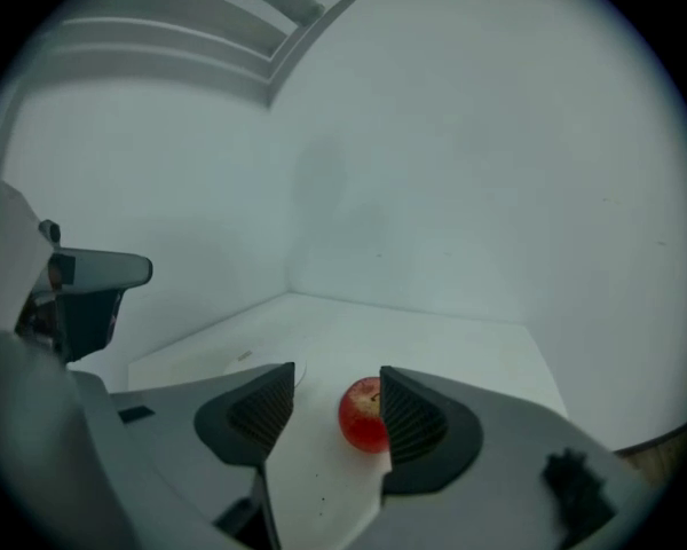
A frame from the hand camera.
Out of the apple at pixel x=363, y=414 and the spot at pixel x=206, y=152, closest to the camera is the apple at pixel x=363, y=414.
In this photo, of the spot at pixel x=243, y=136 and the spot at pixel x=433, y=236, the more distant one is the spot at pixel x=243, y=136.
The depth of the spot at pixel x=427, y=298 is four hundred twenty-two millimetres.
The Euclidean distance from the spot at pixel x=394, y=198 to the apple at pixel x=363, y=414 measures four hundred thirty-three millimetres.
